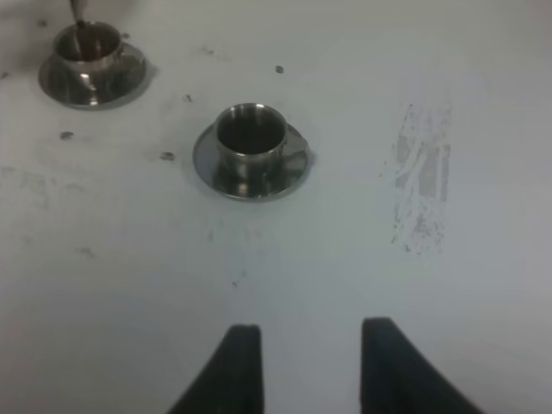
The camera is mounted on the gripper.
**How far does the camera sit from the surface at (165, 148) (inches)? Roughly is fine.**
19 in

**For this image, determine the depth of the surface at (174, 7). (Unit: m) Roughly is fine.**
0.61 m

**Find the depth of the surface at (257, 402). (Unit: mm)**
110 mm

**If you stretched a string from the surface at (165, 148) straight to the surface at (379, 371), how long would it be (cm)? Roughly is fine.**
41 cm

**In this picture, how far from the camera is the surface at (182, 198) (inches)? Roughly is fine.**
18 in

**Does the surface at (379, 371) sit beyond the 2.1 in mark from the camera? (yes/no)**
yes

